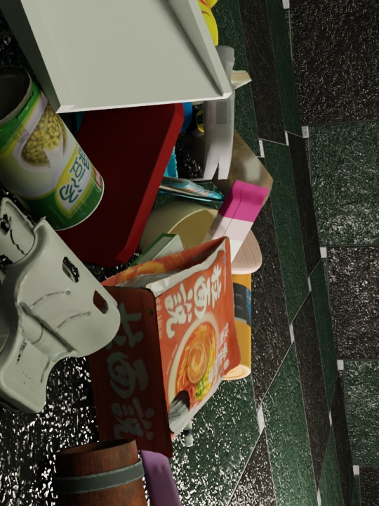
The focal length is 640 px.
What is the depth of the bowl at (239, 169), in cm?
97.1
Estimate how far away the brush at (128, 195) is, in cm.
57.5
